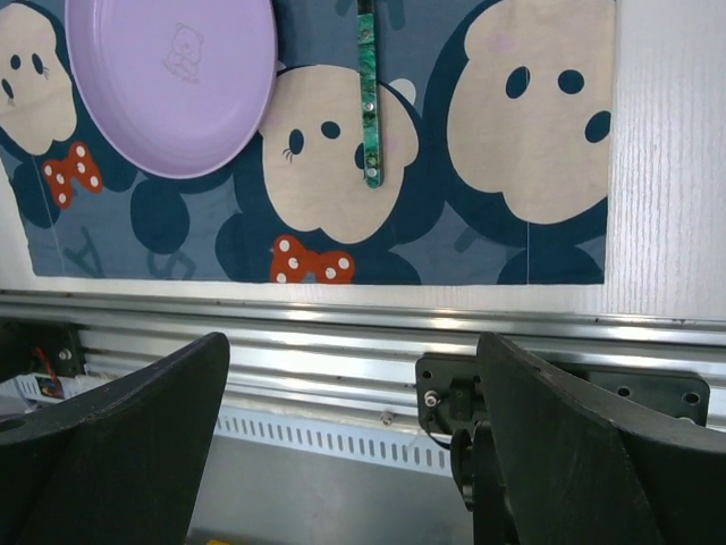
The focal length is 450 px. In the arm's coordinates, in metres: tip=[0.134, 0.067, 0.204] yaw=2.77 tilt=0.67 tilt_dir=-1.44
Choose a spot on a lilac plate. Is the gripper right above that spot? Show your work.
Lilac plate: pixel (175, 74)
Spot straight below the gripper: (450, 231)
Offset right in the picture ≈ -0.235 m
Offset up in the picture ≈ 0.115 m
Picture right, in the arm's axes = (cos(yaw), sin(yaw)) = (cos(2.77), sin(2.77)) = (-0.932, 0.363)
Picture up, in the arm's axes = (-sin(yaw), cos(yaw)) = (-0.363, -0.932)
Move = offset right × picture right + offset up × picture up = -0.235 × (-0.932, 0.363) + 0.115 × (-0.363, -0.932) = (0.177, -0.192) m
Goal = tip + move = (0.134, 0.067) + (0.177, -0.192) = (0.311, -0.125) m
Length of the move = √(0.177² + (-0.192)²) = 0.261 m
Lined up (within 0.02 m)? 0.261 ≥ 0.02, so no
